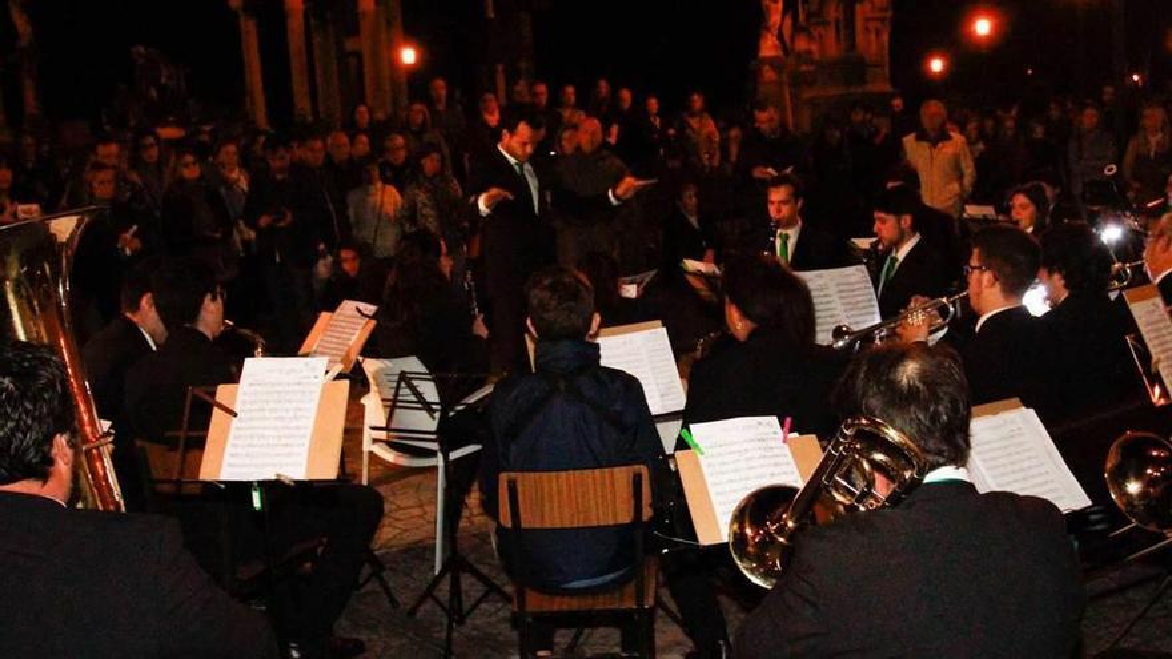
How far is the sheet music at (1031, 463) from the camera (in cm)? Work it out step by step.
Edge pixels: (995, 402), (1065, 513)
Actual size ≈ 36.8 cm
Size in pixels = √((1065 - 995)² + (513 - 402)²) = 131 px
Focal length ≈ 1240 px
Distance from the camera = focal length × actual size / size in pixels = 1240 × 36.8 / 131 = 348.3 cm
